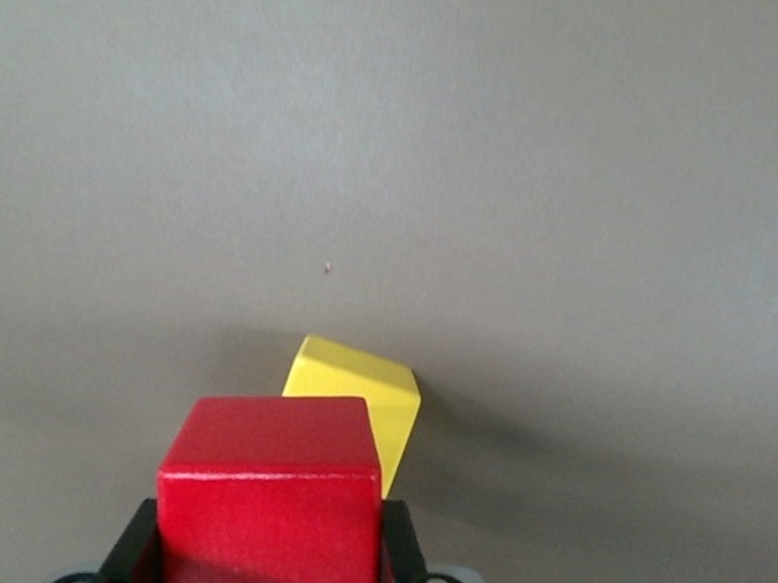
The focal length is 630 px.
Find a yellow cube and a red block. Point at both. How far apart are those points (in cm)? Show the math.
Yellow cube: at (381, 387), depth ≈ 23.5 cm
Red block: at (270, 525), depth ≈ 13.5 cm
Difference in the image plane ≈ 3.8 cm
Depth difference = 23.5 − 13.5 = 10.0 cm
Straight-line distance = √(difference in the image plane² + depth difference²) = √(3.8² + 10.0²) = 10.7 cm
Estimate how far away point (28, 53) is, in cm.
27.4
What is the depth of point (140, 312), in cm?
28.4
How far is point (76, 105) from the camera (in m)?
0.275
